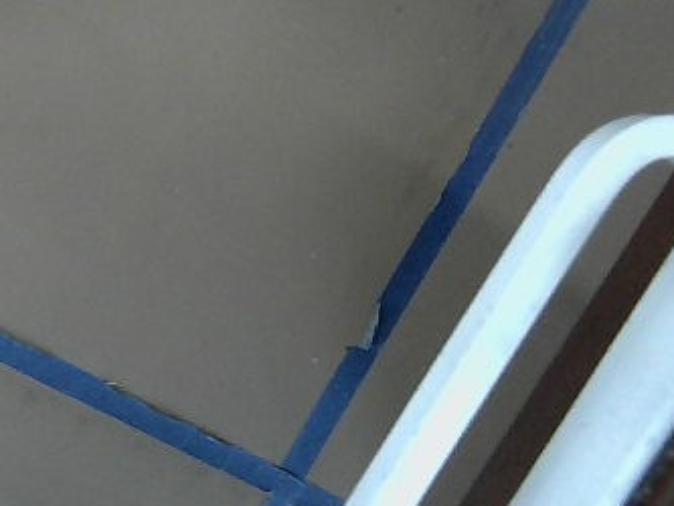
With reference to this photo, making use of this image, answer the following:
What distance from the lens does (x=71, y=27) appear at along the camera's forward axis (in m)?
0.277

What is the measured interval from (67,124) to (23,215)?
0.032 m

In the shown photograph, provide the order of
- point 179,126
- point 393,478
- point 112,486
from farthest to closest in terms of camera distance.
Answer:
point 112,486, point 179,126, point 393,478

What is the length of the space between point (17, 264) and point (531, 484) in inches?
6.98

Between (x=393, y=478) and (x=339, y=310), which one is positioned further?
(x=339, y=310)

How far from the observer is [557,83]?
312mm

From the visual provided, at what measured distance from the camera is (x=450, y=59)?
11.93 inches

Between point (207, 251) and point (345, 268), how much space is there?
0.150ft

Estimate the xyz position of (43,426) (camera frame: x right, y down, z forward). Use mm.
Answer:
(-96, 57, 302)

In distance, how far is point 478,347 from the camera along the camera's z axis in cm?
16.6

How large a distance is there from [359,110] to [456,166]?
3.8 centimetres

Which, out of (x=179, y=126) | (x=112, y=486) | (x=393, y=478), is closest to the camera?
(x=393, y=478)

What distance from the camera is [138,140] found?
28.9cm

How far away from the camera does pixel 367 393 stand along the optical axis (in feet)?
1.056

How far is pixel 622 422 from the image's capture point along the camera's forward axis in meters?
0.170

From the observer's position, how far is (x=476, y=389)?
0.167 m

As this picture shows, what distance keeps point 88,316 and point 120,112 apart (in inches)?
2.64

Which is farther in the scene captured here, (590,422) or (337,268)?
(337,268)

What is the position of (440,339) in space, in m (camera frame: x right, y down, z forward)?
(0.034, 0.029, 0.323)

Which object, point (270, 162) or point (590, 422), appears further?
point (270, 162)

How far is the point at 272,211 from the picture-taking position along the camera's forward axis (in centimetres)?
30.2

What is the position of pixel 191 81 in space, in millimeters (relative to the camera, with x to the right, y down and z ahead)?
(-45, -53, 288)

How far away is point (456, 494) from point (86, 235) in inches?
6.19
